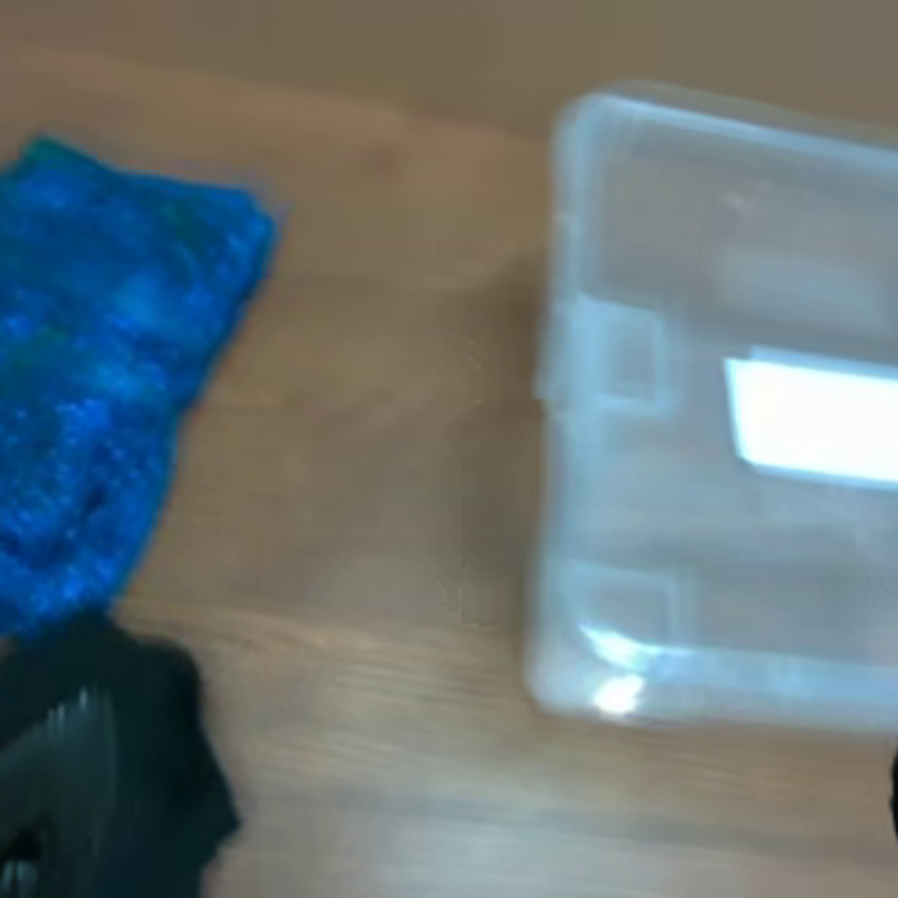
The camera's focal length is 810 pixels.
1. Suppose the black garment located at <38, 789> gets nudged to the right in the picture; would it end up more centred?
yes
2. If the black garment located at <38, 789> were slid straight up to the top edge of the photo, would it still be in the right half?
no
